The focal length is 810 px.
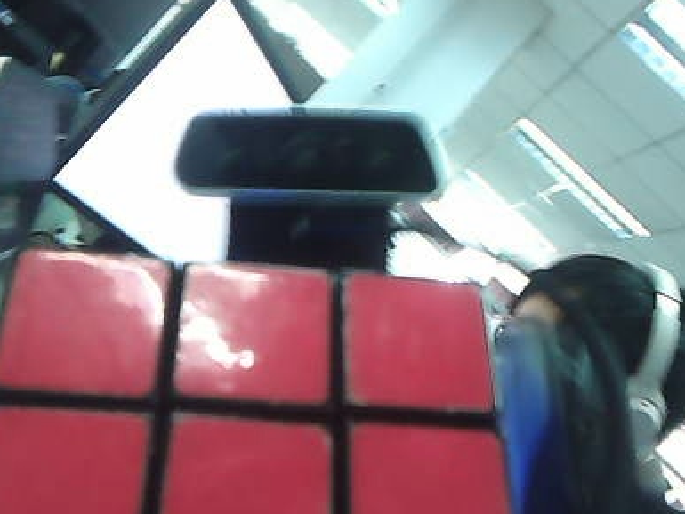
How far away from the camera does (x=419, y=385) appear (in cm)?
8.9

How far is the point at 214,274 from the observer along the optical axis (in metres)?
0.091

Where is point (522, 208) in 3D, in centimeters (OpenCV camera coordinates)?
(136.2, -36.3, 619.3)

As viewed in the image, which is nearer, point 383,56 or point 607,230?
point 383,56

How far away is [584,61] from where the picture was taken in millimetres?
4096

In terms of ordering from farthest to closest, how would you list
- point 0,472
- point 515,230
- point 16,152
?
point 515,230 > point 16,152 > point 0,472

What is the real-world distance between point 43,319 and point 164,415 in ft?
0.056

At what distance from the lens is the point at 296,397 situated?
3.38 inches

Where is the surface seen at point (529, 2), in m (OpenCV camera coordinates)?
(0.906, -1.237, 4.008)

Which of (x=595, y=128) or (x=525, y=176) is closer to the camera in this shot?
(x=595, y=128)

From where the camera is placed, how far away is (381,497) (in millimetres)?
82

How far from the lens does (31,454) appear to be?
78 millimetres

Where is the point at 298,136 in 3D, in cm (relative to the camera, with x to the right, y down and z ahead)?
(-1.2, -3.3, 21.8)

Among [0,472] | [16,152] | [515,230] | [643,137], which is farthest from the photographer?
[515,230]

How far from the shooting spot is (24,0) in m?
1.079

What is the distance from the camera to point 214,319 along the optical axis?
0.290 ft

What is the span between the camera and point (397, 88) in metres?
3.931

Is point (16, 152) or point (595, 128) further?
point (595, 128)

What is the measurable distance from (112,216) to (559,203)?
487.3 centimetres

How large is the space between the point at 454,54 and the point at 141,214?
303.1cm

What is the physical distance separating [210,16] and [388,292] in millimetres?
1070

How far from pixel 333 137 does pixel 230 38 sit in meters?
0.976

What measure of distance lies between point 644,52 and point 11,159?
3.439 metres
